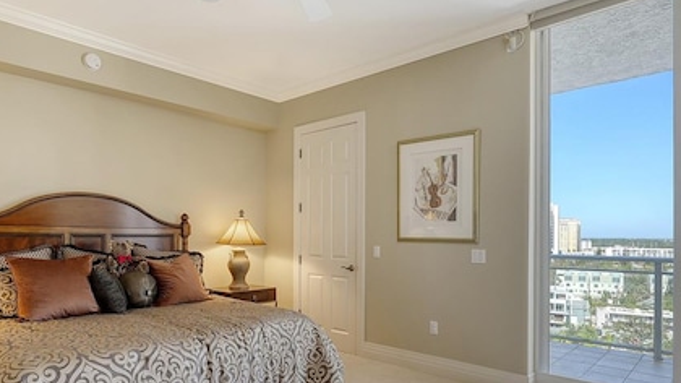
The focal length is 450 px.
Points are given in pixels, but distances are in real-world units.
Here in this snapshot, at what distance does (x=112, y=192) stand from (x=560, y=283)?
12.8 ft

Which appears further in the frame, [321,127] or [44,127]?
[321,127]

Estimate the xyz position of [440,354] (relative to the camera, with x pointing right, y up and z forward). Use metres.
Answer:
(0.86, -1.42, 3.86)

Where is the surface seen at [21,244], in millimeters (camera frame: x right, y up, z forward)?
(-2502, -413, 3296)

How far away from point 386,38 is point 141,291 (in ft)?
9.39

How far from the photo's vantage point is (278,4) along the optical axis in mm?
3297

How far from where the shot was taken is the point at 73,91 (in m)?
3.81

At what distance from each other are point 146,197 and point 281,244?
163 cm

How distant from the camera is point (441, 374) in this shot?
382cm

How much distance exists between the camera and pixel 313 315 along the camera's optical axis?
4.82m

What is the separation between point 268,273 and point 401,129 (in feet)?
7.71

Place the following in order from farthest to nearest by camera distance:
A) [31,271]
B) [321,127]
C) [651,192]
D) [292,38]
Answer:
[321,127], [292,38], [651,192], [31,271]

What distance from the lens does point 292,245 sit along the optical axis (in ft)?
16.7

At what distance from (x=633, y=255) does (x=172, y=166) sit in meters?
4.05

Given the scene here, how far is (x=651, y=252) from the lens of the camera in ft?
10.6

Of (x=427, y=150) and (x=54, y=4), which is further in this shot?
(x=427, y=150)

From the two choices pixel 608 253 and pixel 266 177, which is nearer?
pixel 608 253

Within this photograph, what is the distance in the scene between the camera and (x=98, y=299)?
118 inches

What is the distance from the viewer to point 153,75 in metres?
4.12

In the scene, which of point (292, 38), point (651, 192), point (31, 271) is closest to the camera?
point (31, 271)

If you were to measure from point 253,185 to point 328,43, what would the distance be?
6.62ft

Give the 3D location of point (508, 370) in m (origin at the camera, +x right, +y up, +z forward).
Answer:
(1.30, -1.40, 3.49)

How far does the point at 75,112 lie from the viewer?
381cm
